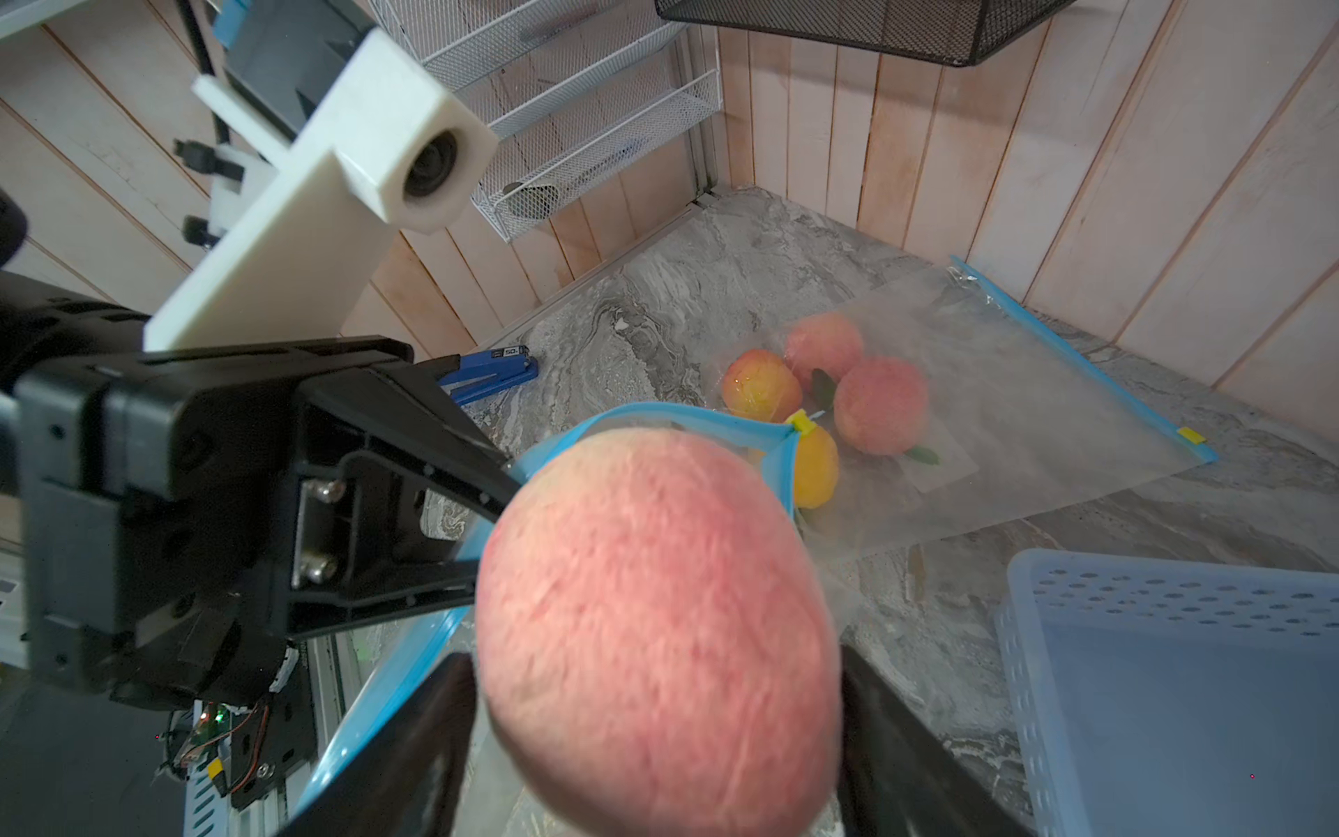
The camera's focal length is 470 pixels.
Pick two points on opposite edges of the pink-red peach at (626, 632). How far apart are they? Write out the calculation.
Actual size ≈ 6.1 cm
Edge pixels: (477, 632), (834, 632)
Apparent size = 834 - 477 = 357 px
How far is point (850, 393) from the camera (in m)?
0.40
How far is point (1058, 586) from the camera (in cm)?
28.9
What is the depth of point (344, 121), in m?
0.10
